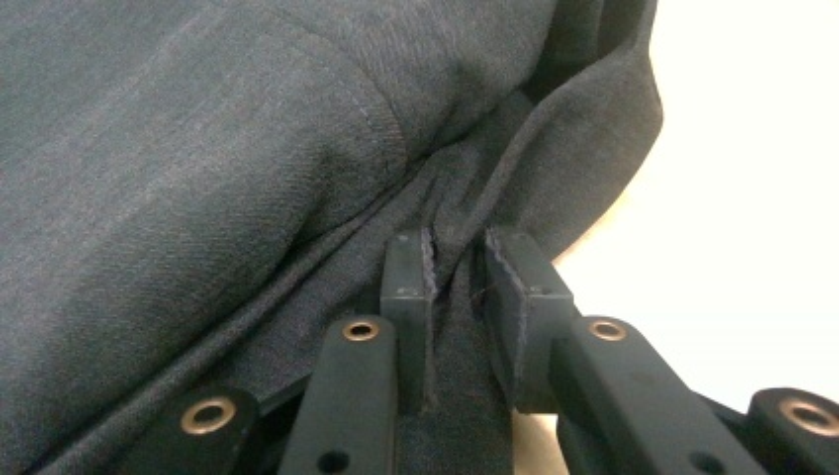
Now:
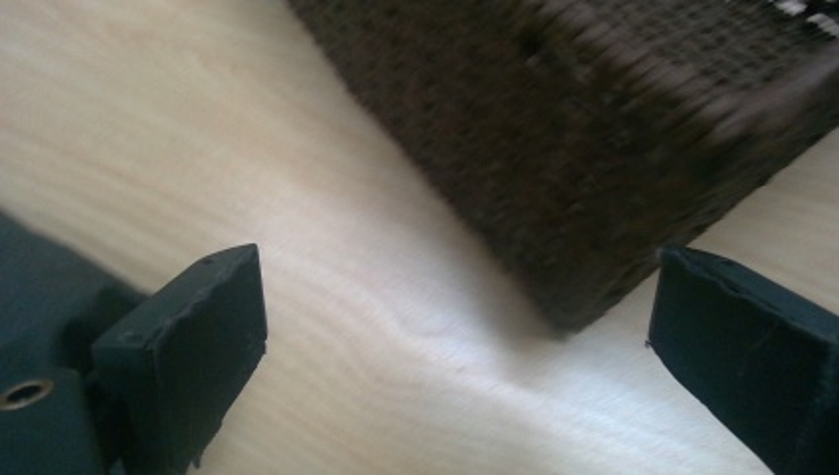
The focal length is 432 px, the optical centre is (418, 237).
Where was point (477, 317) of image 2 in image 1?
out of view
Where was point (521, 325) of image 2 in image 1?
out of view
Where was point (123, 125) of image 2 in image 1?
out of view
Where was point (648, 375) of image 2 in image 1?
out of view
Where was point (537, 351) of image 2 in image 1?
out of view
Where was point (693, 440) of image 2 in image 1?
out of view
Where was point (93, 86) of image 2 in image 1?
out of view
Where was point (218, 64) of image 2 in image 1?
out of view
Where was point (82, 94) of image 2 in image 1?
out of view
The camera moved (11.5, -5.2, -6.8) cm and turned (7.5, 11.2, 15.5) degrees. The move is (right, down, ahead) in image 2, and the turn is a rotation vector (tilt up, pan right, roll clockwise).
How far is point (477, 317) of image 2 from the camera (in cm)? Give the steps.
Same point in image 1: out of view, so can't triangulate
Depth: about 19.4 cm
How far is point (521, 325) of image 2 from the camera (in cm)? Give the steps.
Same point in image 1: out of view, so can't triangulate
Depth: about 19.1 cm
